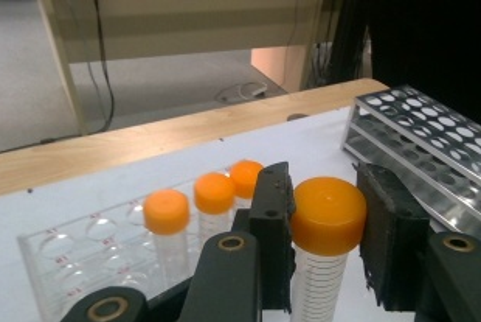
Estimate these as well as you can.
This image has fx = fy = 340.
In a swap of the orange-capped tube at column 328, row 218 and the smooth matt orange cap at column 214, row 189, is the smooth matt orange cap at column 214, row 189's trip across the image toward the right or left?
Right
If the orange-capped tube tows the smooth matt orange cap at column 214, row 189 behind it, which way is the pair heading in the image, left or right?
Right
